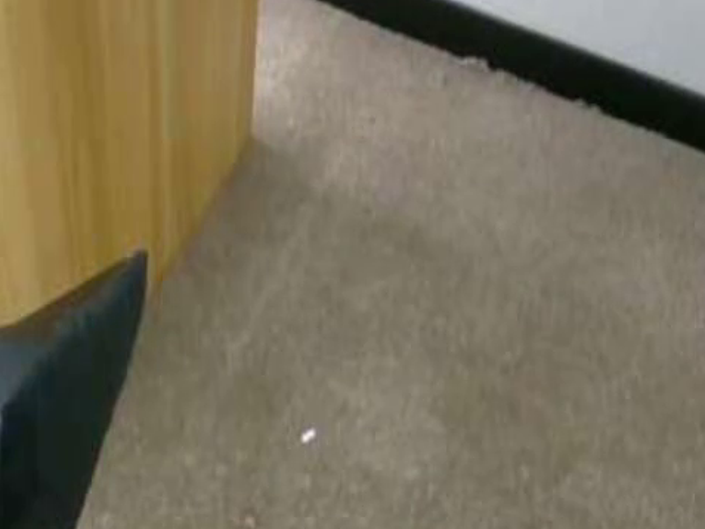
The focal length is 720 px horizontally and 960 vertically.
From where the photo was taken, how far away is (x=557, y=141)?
0.839 m

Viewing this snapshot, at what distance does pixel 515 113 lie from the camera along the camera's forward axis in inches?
33.89

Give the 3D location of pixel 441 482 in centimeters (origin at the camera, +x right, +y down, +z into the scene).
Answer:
(6.7, 12.4, 54.2)

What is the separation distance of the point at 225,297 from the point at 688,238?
48.8cm

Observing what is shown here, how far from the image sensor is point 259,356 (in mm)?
592

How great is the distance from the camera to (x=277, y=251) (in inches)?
26.33

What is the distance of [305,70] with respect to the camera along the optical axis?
2.812 feet

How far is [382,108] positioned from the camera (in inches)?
32.69

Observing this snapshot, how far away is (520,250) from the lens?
714 mm

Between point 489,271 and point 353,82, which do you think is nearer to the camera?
point 489,271

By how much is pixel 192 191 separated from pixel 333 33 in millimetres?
328

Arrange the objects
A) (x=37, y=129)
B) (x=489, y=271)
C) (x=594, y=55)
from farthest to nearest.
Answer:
(x=594, y=55)
(x=489, y=271)
(x=37, y=129)

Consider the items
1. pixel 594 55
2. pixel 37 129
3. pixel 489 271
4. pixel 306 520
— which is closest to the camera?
pixel 37 129

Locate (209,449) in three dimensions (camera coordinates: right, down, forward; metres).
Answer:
(-0.106, 0.103, 0.535)

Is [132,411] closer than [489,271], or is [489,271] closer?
[132,411]

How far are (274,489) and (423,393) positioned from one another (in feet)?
0.462

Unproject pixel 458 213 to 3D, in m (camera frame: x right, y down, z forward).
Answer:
(0.108, -0.039, 0.736)

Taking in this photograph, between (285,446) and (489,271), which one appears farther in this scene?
(489,271)

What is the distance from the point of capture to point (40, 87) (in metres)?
0.416

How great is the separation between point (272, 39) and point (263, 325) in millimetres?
363

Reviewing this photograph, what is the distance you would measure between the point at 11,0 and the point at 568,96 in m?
0.639

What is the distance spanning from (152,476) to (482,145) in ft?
1.536

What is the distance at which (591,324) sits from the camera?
66.4 centimetres
